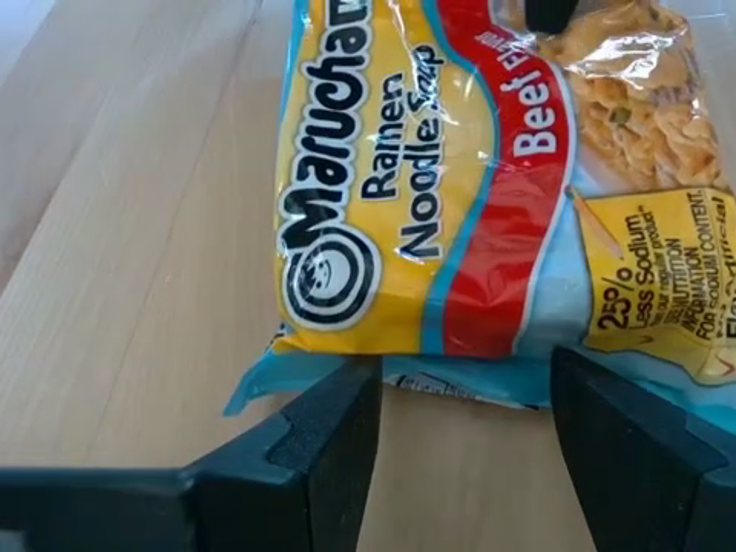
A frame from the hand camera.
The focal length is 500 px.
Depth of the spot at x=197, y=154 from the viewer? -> 17.9 centimetres.
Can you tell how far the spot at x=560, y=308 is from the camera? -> 9.2 centimetres.
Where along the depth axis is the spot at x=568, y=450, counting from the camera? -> 9.1 centimetres.
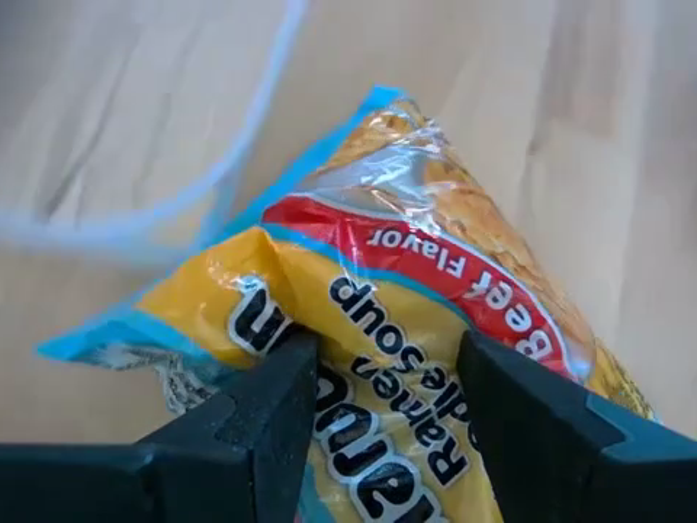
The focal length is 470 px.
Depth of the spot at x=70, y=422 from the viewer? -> 12.0 centimetres.
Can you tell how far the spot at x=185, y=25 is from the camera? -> 14.7 centimetres.
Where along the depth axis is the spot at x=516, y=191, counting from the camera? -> 16.8 centimetres.
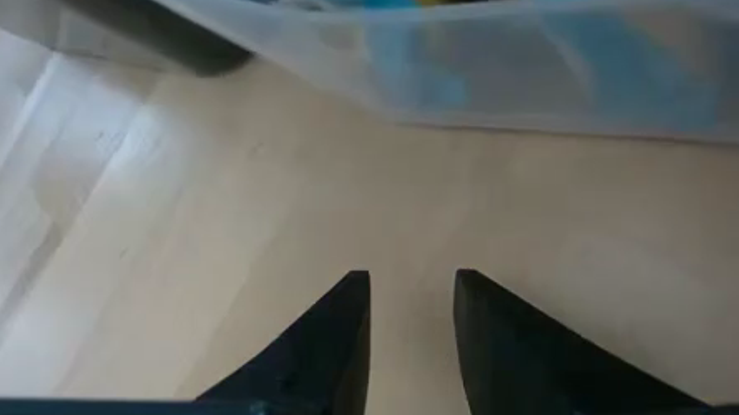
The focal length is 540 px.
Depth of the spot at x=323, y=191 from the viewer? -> 15.0 centimetres.
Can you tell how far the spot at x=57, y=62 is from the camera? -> 26.2 centimetres.
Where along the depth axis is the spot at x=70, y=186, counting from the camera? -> 22.3 centimetres.
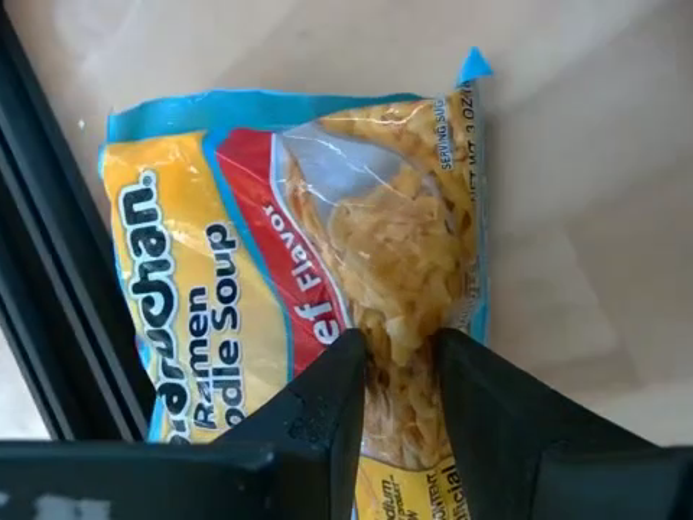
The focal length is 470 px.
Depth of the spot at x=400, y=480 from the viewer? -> 10.5 centimetres.
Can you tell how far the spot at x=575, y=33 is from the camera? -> 10.5 centimetres.
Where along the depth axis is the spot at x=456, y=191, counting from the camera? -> 10.7 centimetres.
